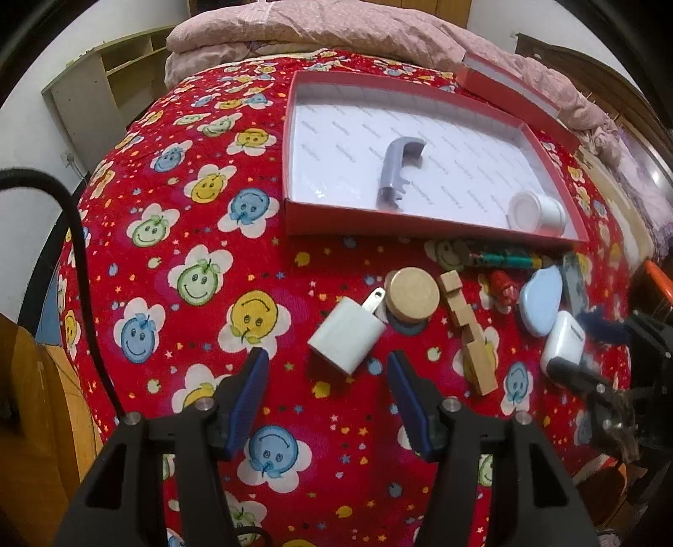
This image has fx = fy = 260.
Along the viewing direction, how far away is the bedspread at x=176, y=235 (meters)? Seen from the camera, the bedspread at x=176, y=235 lies at a depth of 0.15 m.
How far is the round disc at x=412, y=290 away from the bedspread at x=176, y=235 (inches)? The round disc at x=412, y=290 and the bedspread at x=176, y=235 sit about 6 in from each other.
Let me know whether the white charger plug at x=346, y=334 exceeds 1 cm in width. yes
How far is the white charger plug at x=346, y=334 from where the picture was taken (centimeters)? The camera sees the white charger plug at x=346, y=334 at a depth of 11 cm.
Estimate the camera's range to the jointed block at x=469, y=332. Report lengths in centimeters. The jointed block at x=469, y=332 has a depth from the camera of 13 cm.
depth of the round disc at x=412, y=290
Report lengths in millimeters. Seen from the camera, the round disc at x=412, y=290 lies at a depth of 135 mm.
